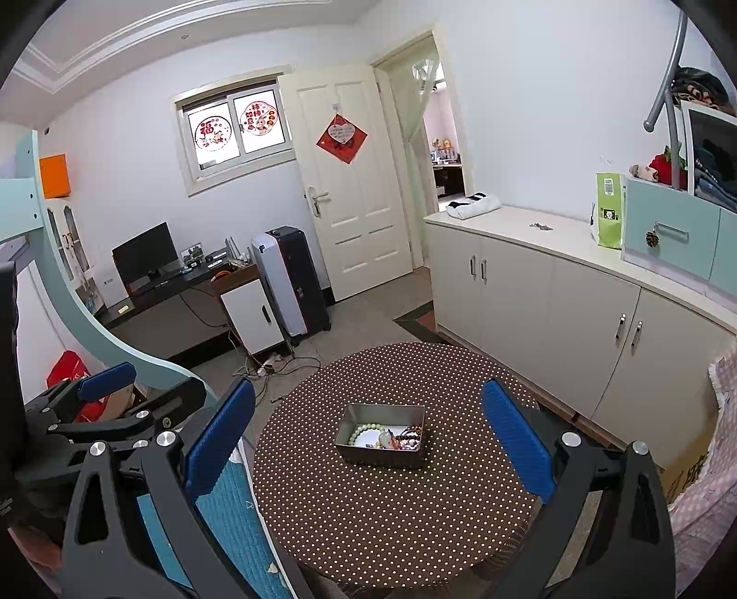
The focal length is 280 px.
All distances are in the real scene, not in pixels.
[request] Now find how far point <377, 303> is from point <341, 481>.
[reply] Approx. 188 cm.
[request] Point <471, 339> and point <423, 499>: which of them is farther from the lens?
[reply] Point <471, 339>.
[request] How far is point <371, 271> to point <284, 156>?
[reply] Approx. 120 cm.
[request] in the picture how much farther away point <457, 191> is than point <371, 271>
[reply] Approx. 208 cm.
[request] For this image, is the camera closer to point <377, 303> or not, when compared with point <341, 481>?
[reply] No.
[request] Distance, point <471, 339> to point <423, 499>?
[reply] Approx. 123 cm.
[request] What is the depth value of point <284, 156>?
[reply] Approx. 186 cm.
